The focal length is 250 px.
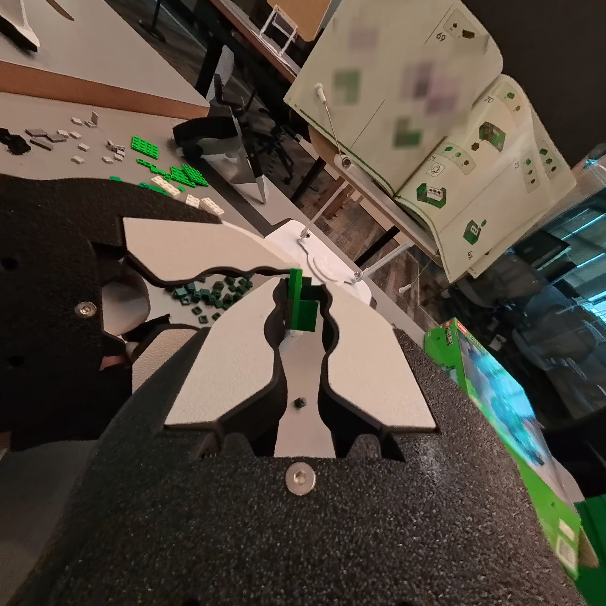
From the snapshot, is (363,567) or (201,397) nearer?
(363,567)

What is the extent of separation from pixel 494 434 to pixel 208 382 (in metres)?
0.075

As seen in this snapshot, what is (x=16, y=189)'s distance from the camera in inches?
3.26

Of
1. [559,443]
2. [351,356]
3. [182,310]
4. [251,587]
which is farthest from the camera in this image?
[559,443]

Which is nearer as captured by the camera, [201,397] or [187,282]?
[201,397]

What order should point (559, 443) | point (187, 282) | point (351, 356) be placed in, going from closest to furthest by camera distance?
point (351, 356)
point (187, 282)
point (559, 443)

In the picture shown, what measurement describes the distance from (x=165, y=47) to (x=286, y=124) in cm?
227.8

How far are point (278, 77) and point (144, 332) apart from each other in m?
1.826

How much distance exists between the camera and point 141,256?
0.337ft

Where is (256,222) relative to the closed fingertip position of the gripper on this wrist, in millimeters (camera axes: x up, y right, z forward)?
(128, -79, 291)

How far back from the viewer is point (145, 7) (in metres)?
2.842

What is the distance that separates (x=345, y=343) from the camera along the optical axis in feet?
0.286

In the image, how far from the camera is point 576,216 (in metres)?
4.636

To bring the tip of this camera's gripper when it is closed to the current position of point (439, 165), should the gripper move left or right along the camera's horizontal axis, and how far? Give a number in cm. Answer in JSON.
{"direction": "right", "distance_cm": 16.9}

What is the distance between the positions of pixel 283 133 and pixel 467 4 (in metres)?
2.310

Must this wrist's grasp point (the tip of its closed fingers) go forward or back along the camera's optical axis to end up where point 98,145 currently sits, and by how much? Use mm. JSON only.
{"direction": "forward", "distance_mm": 170}

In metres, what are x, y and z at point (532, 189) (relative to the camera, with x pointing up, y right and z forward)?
(0.156, 0.316, 0.350)

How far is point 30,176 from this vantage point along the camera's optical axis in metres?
0.238

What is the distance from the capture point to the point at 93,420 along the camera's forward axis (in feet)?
0.306

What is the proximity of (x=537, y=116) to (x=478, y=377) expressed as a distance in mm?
371

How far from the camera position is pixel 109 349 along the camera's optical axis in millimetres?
96

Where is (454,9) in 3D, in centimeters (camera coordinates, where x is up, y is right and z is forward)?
(30.8, 16.0, 26.7)

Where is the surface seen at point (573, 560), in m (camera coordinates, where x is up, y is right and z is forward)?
(-0.321, 0.337, 0.318)

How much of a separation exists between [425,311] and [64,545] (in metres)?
3.013

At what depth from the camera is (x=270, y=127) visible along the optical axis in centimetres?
319.6

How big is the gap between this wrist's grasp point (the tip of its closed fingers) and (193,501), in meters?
0.109

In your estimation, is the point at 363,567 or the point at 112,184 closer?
the point at 363,567
